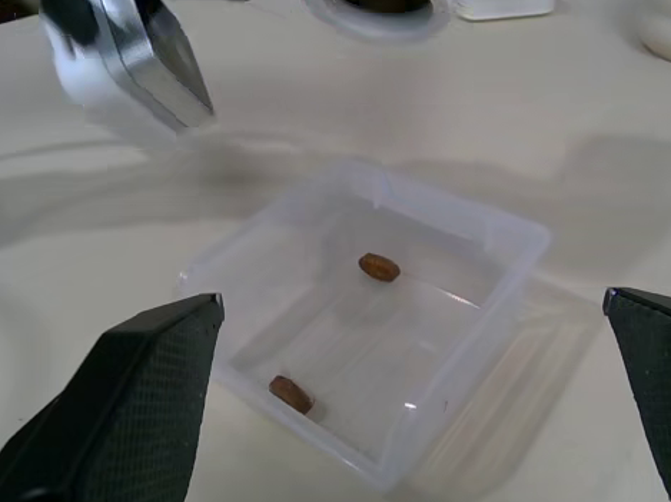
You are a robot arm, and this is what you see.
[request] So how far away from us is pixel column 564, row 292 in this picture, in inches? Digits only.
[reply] 9.9
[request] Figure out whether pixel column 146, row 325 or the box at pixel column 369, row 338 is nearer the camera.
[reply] pixel column 146, row 325
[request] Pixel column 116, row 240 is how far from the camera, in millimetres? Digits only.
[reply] 315
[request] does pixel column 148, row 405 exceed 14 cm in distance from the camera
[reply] no
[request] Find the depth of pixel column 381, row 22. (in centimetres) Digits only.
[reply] 17.0
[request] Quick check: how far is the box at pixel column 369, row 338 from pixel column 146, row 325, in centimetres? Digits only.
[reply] 17.1
